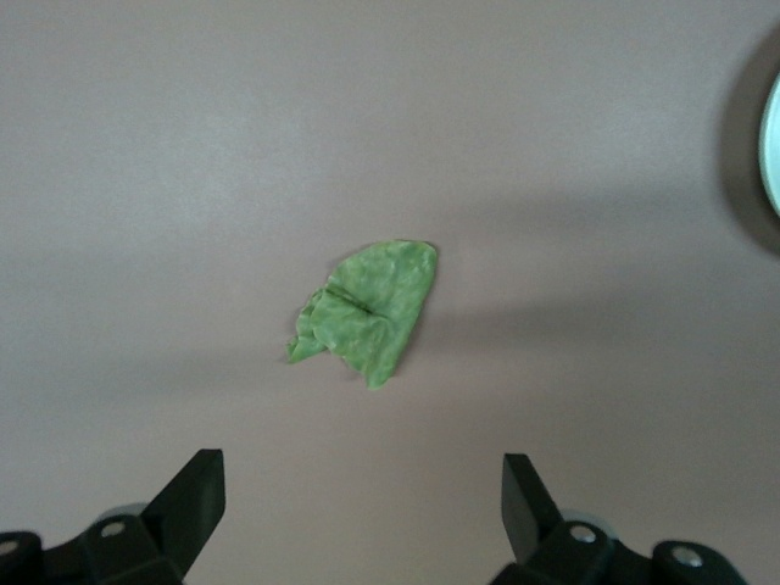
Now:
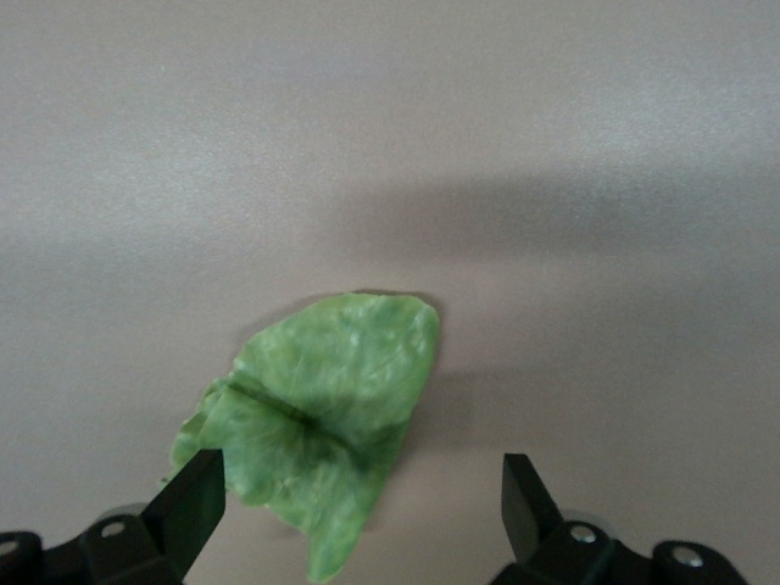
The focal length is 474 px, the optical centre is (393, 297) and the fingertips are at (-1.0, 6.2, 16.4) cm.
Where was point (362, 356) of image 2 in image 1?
[397, 272]
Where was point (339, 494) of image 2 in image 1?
[384, 344]
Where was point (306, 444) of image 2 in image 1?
[366, 320]
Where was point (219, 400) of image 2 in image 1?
[321, 298]
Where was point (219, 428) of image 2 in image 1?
[321, 312]
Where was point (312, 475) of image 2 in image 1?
[369, 338]
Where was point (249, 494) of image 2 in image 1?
[336, 347]
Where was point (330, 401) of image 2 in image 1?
[380, 296]
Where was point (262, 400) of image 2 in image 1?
[343, 297]
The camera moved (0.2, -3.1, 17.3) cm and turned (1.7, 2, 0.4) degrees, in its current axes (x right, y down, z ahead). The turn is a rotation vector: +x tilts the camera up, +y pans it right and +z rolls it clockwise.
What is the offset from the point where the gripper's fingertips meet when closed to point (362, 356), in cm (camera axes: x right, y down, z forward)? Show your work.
Same point in image 1: (397, 272)
Lens distortion: small
Corrected for the turn = (397, 272) rotated by (-1.7, -2, -0.4) degrees = (380, 286)
Disparity in y = 286 − 356 = -70 px
Pixels from centre = 286 − 297 = -11 px
Depth = (focal length × move down − pixels from centre × move ahead) ÷ disparity = (474 × (-3.1) − (-11) × 17.3) ÷ (-70) = (-1469.4 − (-190.3)) ÷ (-70) = -1279.1 ÷ (-70) = 18.3 cm
Right of the camera = (x − centre x) × depth ÷ focal length = (362 − 393) × 18.3 ÷ 474 = -1.2 cm
Down from the camera = (y − centre y) × depth ÷ focal length = (356 − 297) × 18.3 ÷ 474 = 2.3 cm
Offset = (right, down, depth) − fingertips = (-1.2, 2.3, 18.3) − (-1.0, 6.2, 16.4) = (-0.2, -3.9, 1.9) cm
Would the fingertips close on that exact spot? no
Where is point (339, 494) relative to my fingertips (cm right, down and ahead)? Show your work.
Same point in image 1: (384, 344)
Lens distortion: small
Corrected for the turn = (384, 344) rotated by (-1.7, -2, -0.4) degrees = (368, 358)
Disparity in y = 358 − 494 = -136 px
Pixels from centre = 358 − 297 = 61 px
Depth = (focal length × move down − pixels from centre × move ahead) ÷ disparity = (474 × (-3.1) − 61 × 17.3) ÷ (-136) = (-1469.4 − 1055.3) ÷ (-136) = -2524.7 ÷ (-136) = 18.6 cm
Right of the camera = (x − centre x) × depth ÷ focal length = (339 − 393) × 18.6 ÷ 474 = -2.1 cm
Down from the camera = (y − centre y) × depth ÷ focal length = (494 − 297) × 18.6 ÷ 474 = 7.7 cm
Offset = (right, down, depth) − fingertips = (-2.1, 7.7, 18.6) − (-1.0, 6.2, 16.4) = (-1.1, 1.5, 2.2) cm
Would the fingertips close on that exact spot? no
